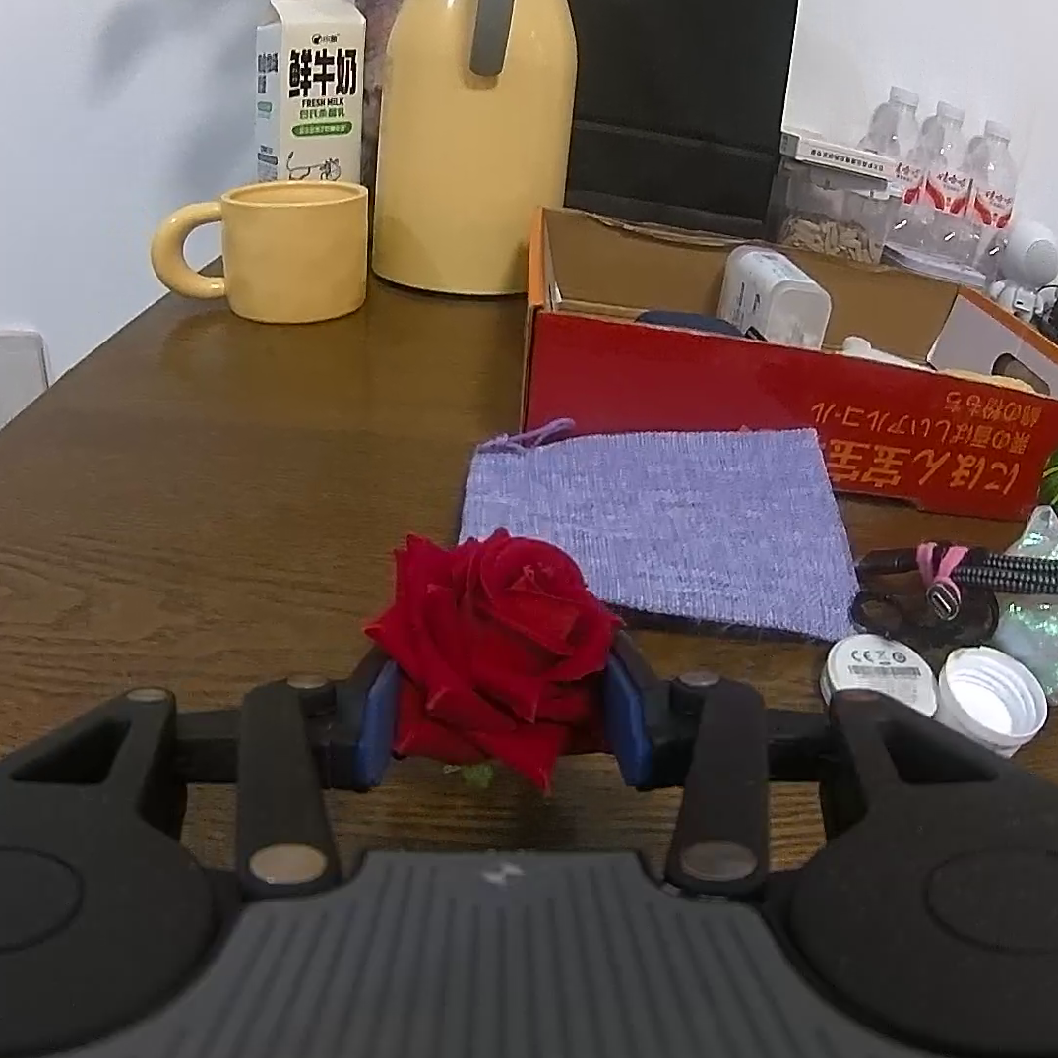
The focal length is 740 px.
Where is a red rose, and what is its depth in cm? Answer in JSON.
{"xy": [499, 628], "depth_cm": 13.1}
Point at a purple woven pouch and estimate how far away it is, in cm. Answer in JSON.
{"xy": [658, 529], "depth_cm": 24.3}
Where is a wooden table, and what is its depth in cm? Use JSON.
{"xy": [165, 521], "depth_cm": 25.6}
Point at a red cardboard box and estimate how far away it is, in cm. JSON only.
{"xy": [757, 393], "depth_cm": 27.8}
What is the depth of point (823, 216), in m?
0.58
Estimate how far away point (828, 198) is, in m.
0.57
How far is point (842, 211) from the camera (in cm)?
57.8
